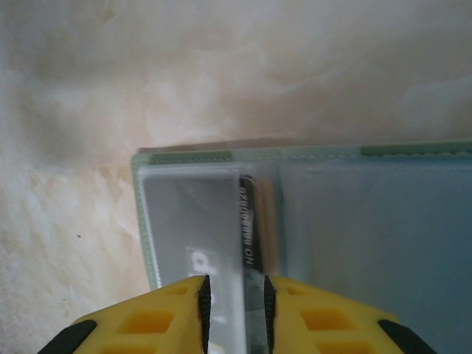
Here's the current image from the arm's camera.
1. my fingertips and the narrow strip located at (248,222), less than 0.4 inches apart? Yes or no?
No.
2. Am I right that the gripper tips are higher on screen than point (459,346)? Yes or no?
Yes.
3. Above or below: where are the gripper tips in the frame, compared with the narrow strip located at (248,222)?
Below.
